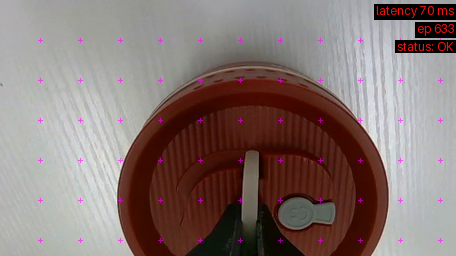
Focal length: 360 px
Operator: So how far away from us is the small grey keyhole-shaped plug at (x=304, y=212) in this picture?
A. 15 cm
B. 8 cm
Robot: A
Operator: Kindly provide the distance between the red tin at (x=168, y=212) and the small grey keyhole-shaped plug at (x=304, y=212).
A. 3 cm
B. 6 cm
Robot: B
